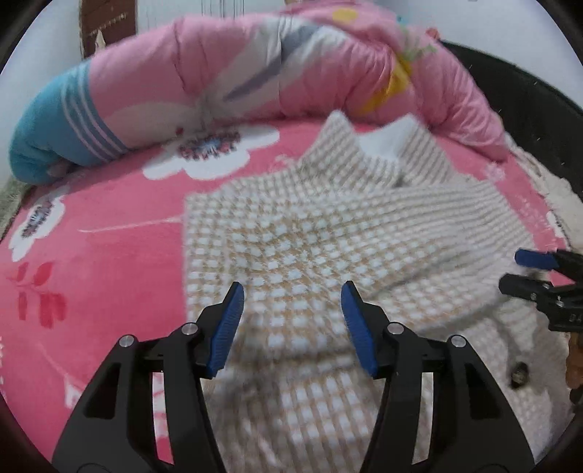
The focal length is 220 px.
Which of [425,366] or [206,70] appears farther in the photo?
[206,70]

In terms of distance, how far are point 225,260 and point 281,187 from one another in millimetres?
120

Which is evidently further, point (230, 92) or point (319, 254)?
point (230, 92)

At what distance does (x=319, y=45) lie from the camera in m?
0.319

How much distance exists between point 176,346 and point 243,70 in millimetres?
419

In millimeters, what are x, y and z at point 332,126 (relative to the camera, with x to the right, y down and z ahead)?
(54, -142, 274)

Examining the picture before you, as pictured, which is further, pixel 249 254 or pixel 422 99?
pixel 422 99

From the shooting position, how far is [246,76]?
0.331m

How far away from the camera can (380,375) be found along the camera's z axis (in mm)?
63

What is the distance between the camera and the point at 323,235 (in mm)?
184

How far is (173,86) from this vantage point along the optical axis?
0.291 meters

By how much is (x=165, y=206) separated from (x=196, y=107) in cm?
23.2

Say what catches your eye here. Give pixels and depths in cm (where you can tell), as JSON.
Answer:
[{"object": "rolled quilt", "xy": [218, 73], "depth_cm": 30.9}, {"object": "beige-and-white checked coat", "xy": [291, 247], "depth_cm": 17.7}, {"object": "pink floral bed", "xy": [91, 262]}]

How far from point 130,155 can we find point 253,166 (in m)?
0.289

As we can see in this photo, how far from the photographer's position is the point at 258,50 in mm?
298

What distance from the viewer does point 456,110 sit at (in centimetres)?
41.2

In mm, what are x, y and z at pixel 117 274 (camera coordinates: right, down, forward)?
(-180, 44, 175)

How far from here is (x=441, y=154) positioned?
27.8 cm
